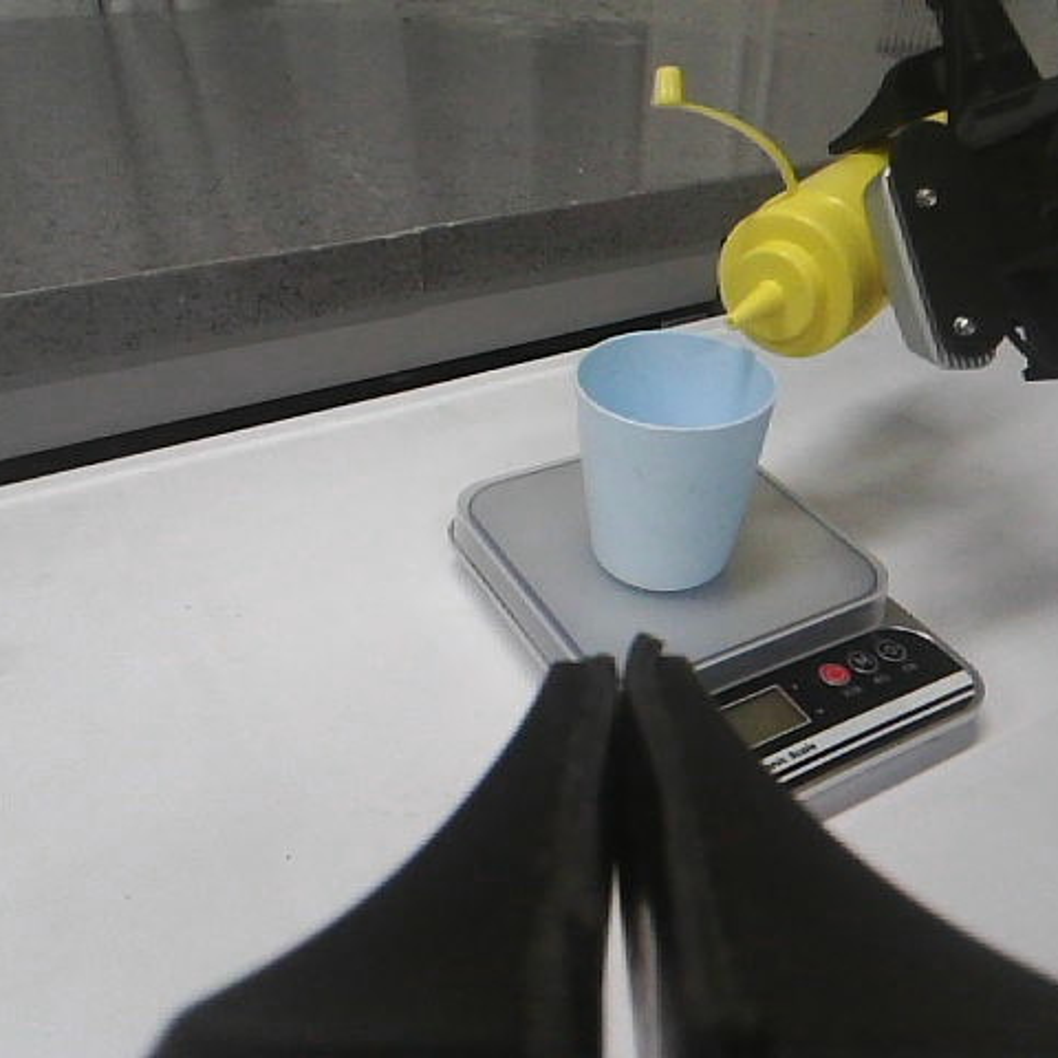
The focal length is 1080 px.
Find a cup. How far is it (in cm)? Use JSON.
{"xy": [671, 402], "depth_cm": 44.4}
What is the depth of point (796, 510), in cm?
48.3
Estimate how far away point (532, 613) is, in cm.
42.0
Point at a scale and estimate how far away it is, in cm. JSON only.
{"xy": [838, 688], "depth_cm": 40.9}
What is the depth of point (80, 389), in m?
0.54
